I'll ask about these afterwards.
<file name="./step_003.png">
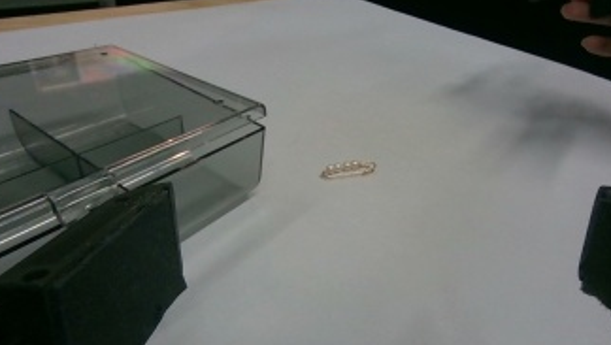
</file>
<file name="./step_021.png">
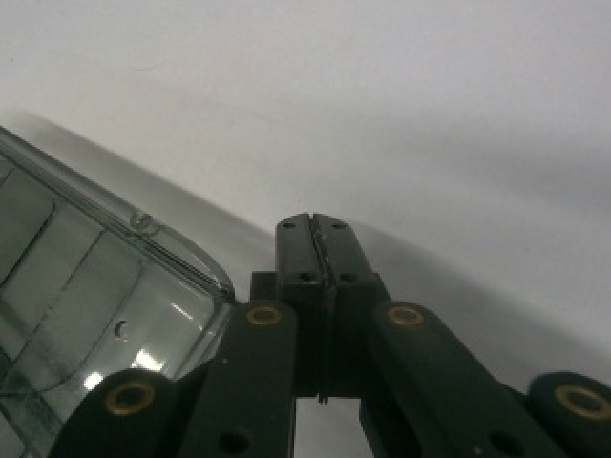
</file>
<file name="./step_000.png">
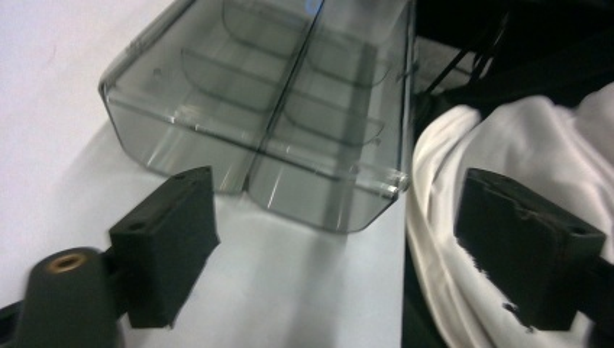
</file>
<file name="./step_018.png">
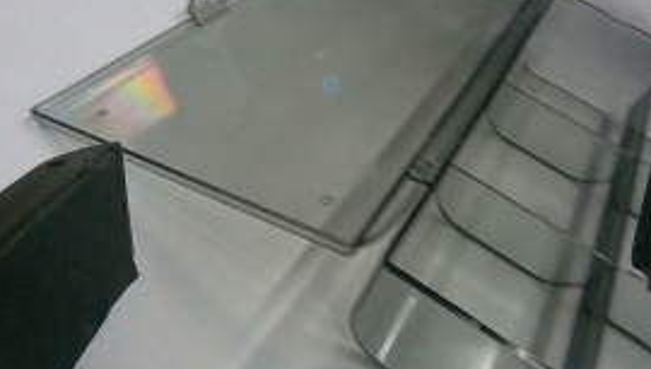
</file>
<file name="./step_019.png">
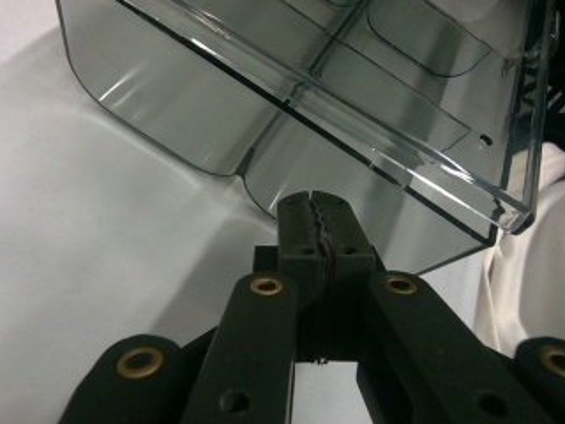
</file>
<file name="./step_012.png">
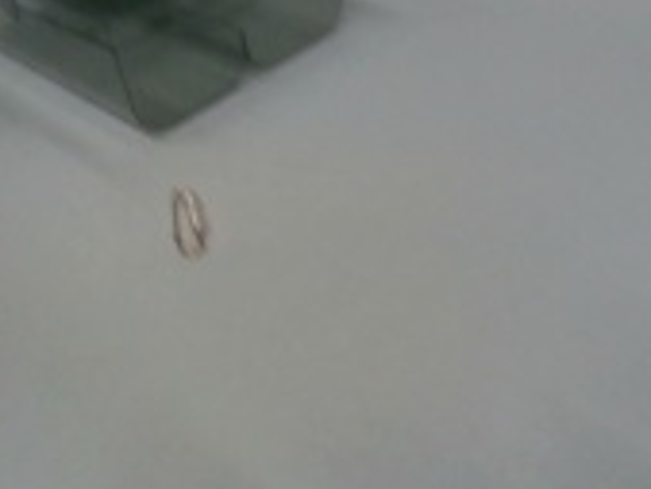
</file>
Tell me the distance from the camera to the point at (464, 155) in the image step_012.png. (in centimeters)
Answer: Approx. 30.7 cm
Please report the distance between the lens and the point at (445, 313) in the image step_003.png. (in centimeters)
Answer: Approx. 17.7 cm
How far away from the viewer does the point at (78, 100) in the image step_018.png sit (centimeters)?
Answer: Approx. 18.7 cm
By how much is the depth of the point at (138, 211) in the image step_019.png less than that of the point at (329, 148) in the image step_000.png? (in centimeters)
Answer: 7.8 cm
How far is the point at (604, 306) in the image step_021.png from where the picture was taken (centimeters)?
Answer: Approx. 10.1 cm
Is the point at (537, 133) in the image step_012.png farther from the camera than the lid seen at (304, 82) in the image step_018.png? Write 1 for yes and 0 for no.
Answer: 1
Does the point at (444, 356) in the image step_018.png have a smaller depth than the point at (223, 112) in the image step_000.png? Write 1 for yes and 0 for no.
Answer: 1
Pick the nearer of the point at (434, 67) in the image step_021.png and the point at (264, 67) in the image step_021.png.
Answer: The point at (434, 67) in the image step_021.png
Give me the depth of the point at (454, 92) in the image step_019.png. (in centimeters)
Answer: Approx. 18.8 cm
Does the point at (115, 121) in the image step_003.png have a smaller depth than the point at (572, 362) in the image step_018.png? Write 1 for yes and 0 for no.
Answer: 0
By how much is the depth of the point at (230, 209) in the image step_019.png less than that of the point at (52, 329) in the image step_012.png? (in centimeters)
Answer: 14.5 cm
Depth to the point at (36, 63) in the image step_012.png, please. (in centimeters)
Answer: Approx. 40.2 cm
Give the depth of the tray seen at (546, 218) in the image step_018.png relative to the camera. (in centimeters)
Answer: Approx. 20.3 cm
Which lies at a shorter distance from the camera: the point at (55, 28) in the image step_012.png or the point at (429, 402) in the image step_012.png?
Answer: The point at (429, 402) in the image step_012.png
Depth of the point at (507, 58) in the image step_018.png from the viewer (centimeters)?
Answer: Approx. 18.6 cm
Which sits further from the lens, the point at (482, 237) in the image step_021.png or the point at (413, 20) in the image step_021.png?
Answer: The point at (413, 20) in the image step_021.png
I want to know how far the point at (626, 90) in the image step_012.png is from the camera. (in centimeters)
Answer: Approx. 32.4 cm
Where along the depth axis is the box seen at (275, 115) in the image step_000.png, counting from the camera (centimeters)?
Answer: Approx. 18.7 cm
